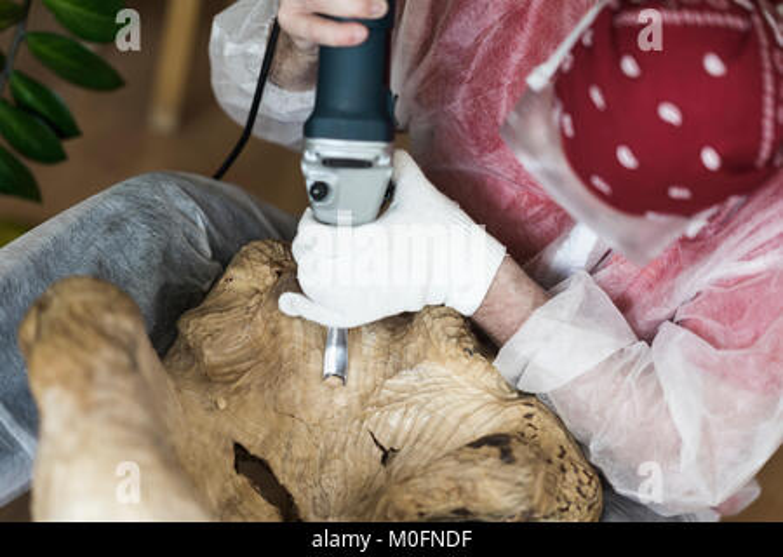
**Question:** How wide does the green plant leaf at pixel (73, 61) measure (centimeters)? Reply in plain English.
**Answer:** The green plant leaf at pixel (73, 61) measures 3.2 cm across.

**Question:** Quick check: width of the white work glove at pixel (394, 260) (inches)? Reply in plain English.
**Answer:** The width of the white work glove at pixel (394, 260) is 4.1 in.

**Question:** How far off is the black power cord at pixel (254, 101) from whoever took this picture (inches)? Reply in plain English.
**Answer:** From the viewpoint of this photo, the black power cord at pixel (254, 101) is 38.1 in away.

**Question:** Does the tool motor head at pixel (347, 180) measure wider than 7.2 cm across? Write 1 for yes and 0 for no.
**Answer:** 0

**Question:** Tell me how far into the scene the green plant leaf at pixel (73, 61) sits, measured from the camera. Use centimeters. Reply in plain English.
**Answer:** The estimated depth of the green plant leaf at pixel (73, 61) from the camera is 106.7 cm.

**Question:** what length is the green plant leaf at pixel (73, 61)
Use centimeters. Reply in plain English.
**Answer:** The real-world length of the green plant leaf at pixel (73, 61) comes to approximately 8.8 cm.

